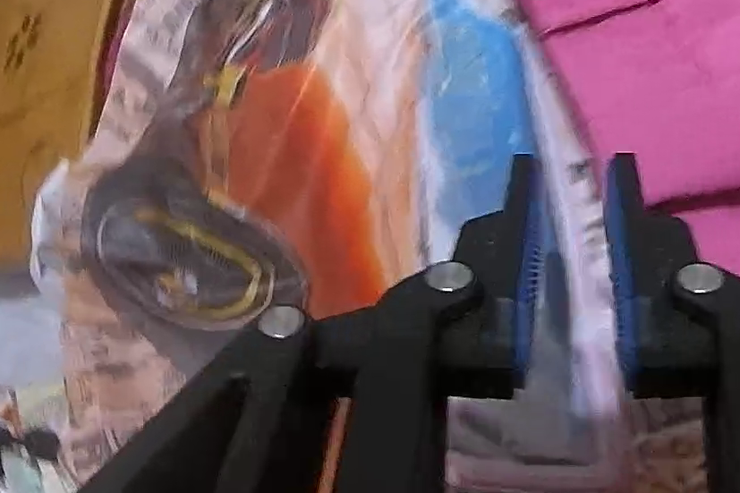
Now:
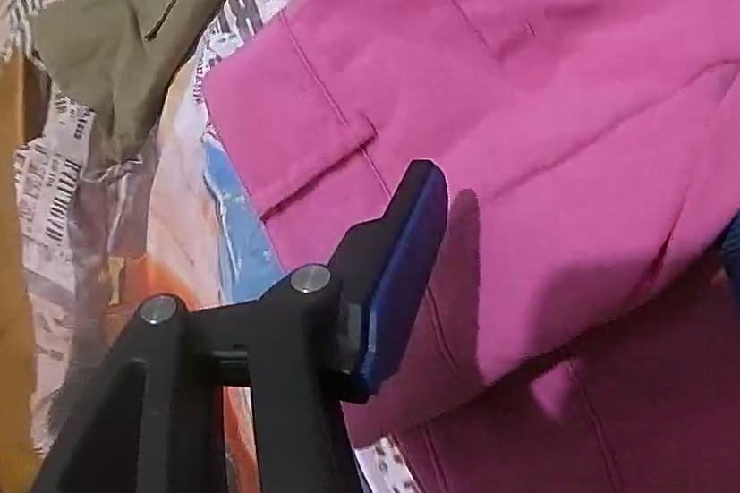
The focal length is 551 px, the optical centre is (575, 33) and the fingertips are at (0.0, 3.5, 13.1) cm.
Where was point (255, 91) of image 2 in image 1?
out of view
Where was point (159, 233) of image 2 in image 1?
[331, 46]
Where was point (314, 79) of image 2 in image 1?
out of view
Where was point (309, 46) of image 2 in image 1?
out of view
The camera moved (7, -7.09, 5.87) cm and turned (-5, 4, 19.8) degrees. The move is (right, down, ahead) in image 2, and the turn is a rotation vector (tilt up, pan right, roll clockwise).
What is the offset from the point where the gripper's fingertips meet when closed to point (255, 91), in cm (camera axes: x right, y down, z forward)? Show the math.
In image 1: out of view, so can't triangulate
Estimated depth ≈ 16.7 cm
Right of the camera ≈ -11.1 cm
Down from the camera ≈ 2.0 cm
From the fingertips = (right, down, depth) - fingertips = (-11.1, 2.0, 16.7) - (0.0, 3.5, 13.1) = (-11.1, -1.5, 3.6) cm
Between the fingers? no
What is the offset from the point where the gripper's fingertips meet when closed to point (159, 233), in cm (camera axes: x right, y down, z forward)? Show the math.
In image 1: (331, 46)
Lens distortion: too large to triangulate
Estimated depth ≈ 20.6 cm
Right of the camera ≈ -21.1 cm
Down from the camera ≈ 10.1 cm
From the fingertips = (right, down, depth) - fingertips = (-21.1, 10.1, 20.6) - (0.0, 3.5, 13.1) = (-21.1, 6.6, 7.5) cm
Between the fingers? no
